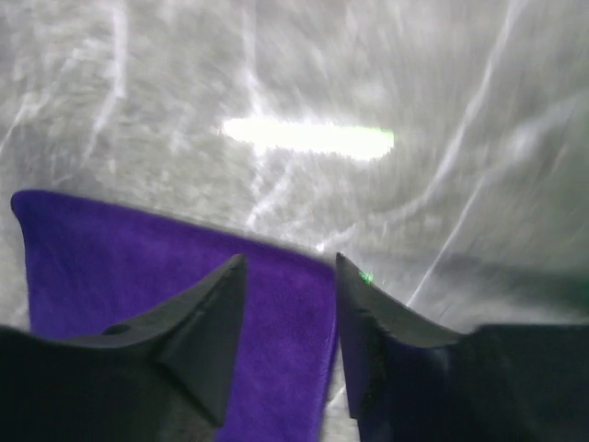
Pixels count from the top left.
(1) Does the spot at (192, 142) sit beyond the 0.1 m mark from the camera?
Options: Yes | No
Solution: Yes
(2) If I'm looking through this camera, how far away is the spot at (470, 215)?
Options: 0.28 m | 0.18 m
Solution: 0.18 m
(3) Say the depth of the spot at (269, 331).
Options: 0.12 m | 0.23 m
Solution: 0.23 m
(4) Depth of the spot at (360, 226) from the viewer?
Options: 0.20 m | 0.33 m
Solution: 0.20 m
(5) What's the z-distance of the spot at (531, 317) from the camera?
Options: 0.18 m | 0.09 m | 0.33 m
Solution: 0.18 m
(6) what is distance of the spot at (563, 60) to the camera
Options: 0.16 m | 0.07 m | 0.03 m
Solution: 0.16 m
